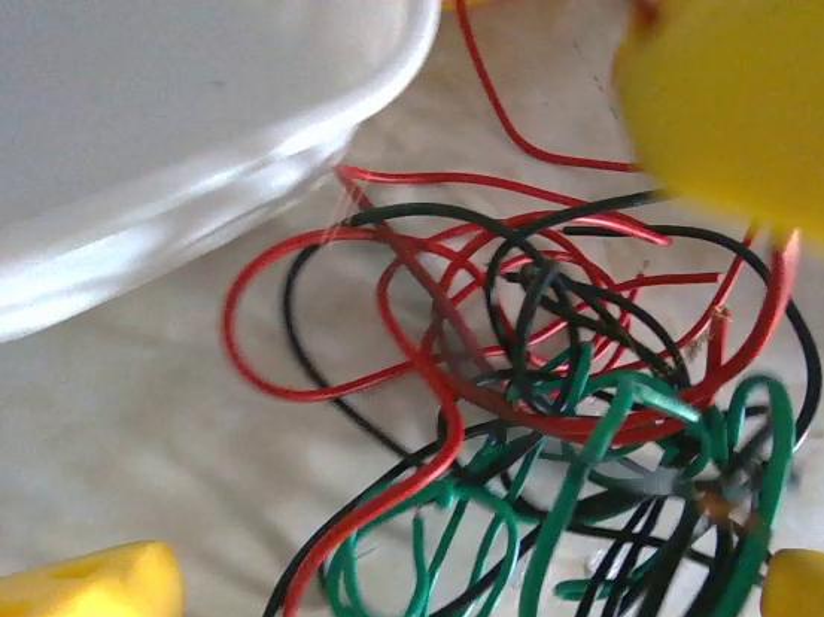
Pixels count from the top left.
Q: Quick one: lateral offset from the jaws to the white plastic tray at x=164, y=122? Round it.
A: Probably 9 centimeters to the left.
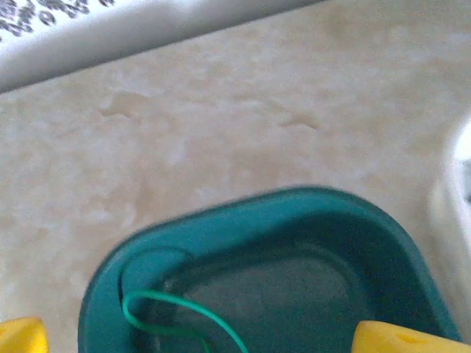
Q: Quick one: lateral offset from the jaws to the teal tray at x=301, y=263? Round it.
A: Probably 6 centimeters to the right.
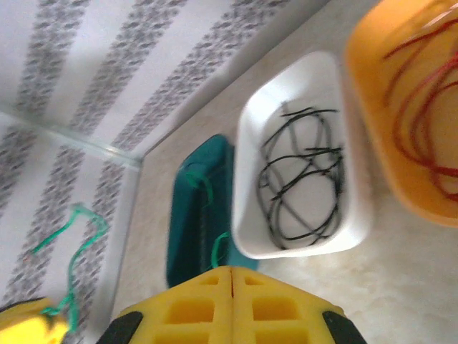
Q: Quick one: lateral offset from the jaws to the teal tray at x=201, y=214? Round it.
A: Probably 5 centimeters to the left.
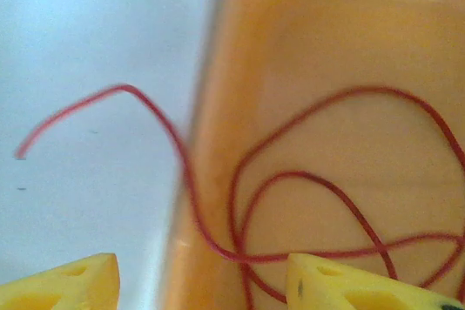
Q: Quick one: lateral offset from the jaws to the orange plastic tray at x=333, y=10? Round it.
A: Probably 7 centimeters to the right.
